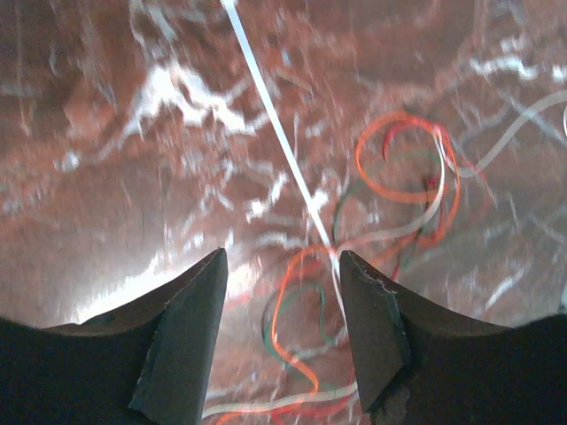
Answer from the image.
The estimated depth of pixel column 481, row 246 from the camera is 42 cm.
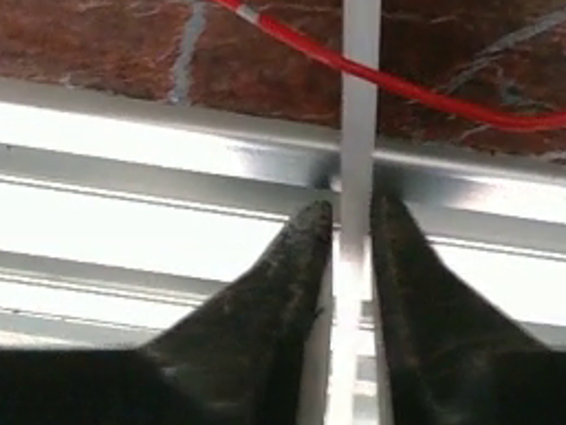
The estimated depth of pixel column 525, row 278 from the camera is 16 cm.
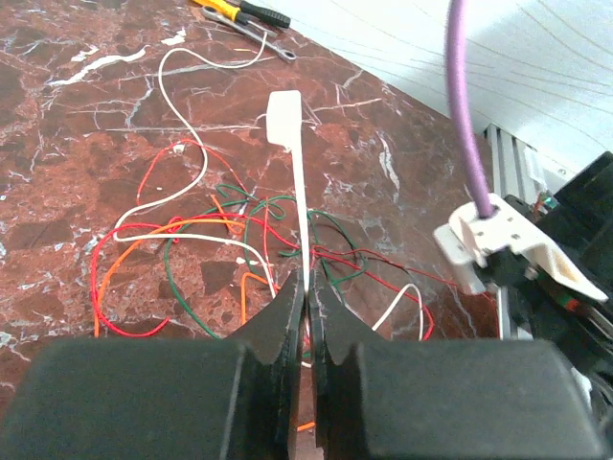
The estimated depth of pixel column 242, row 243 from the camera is 27 cm.
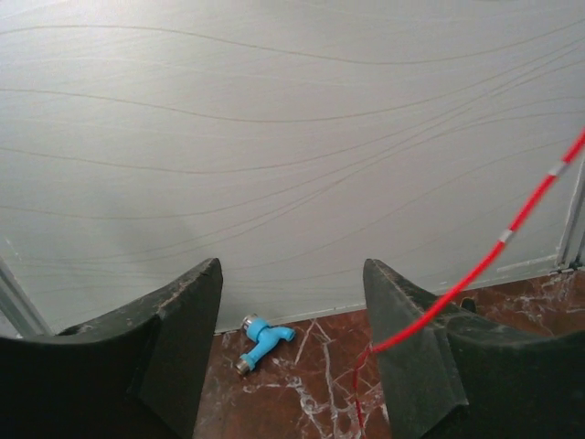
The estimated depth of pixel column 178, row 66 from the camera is 47 cm.
